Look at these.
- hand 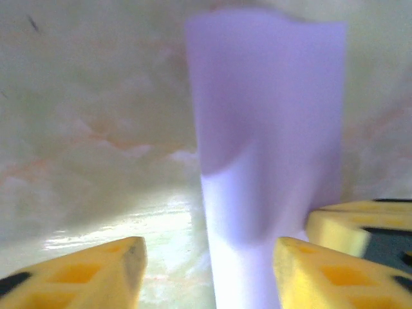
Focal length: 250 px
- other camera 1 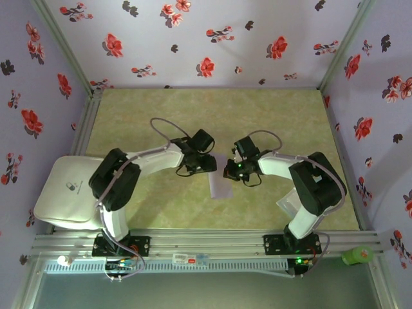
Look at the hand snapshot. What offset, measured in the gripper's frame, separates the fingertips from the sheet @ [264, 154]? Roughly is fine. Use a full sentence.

Relative to the jaws and in their own frame, the sheet @ [264, 154] is 3 cm right, 1 cm up and 4 cm forward.

